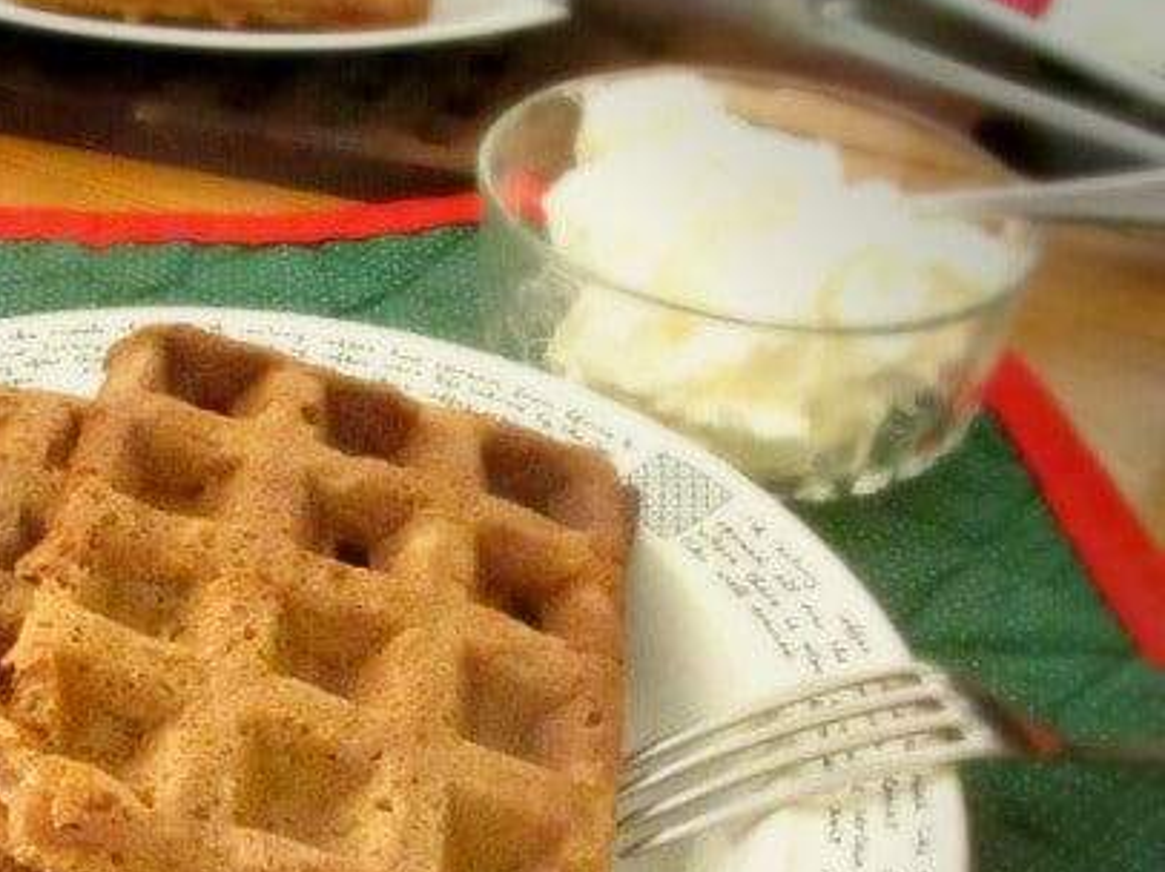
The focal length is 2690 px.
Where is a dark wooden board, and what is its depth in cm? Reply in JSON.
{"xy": [170, 90], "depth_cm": 66.3}
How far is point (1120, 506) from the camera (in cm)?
54.4
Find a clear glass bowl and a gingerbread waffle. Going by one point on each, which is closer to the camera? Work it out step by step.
Clear glass bowl: pixel (736, 345), depth ≈ 51.9 cm
Gingerbread waffle: pixel (328, 684), depth ≈ 45.2 cm
Depths: 45.2 < 51.9
Closer: gingerbread waffle
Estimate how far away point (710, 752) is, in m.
0.447
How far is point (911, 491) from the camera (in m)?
0.558
